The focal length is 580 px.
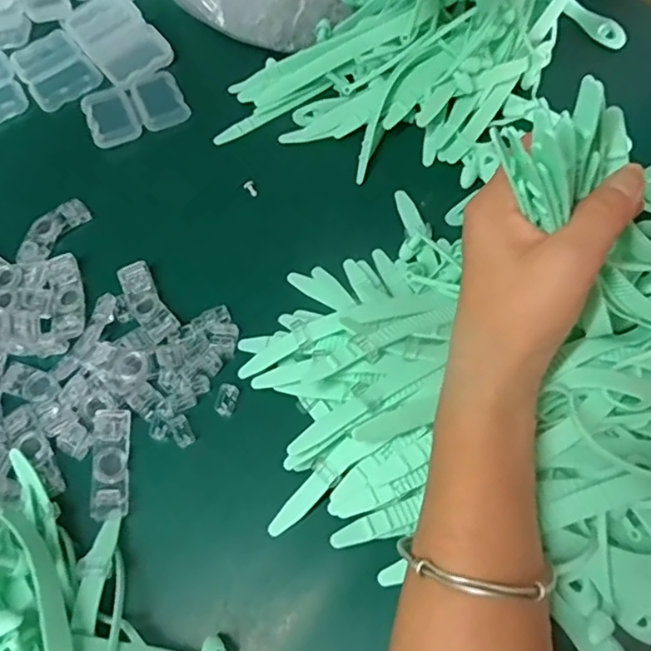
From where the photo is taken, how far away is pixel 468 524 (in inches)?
9.22

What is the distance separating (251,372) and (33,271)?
0.559ft

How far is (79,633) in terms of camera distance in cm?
27.2

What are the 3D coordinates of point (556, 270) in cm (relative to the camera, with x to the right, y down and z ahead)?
(9.3, -2.2, 23.2)

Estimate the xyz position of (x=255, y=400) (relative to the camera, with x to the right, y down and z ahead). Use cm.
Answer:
(-4.1, 4.4, 34.3)

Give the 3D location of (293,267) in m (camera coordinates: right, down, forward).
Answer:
(-0.021, -0.038, 0.380)

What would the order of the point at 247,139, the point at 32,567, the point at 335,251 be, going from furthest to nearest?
the point at 247,139, the point at 335,251, the point at 32,567

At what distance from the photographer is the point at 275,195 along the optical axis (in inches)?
16.14

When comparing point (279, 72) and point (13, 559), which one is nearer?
point (13, 559)

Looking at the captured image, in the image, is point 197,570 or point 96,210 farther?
point 96,210

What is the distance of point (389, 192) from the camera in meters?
0.398

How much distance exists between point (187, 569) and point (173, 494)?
0.041 m

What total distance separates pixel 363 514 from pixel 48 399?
0.201 m

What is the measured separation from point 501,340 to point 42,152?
1.253ft

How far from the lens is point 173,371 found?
0.346 m

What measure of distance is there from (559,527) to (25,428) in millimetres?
297

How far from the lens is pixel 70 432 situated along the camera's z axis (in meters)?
0.337

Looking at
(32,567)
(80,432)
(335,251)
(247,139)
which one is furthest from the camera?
(247,139)

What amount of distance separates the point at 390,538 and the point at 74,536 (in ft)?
0.568

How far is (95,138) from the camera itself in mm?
435

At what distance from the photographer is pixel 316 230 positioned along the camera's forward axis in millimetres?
393

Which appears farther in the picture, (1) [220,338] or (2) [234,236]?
(2) [234,236]

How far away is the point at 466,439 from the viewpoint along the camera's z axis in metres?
0.243
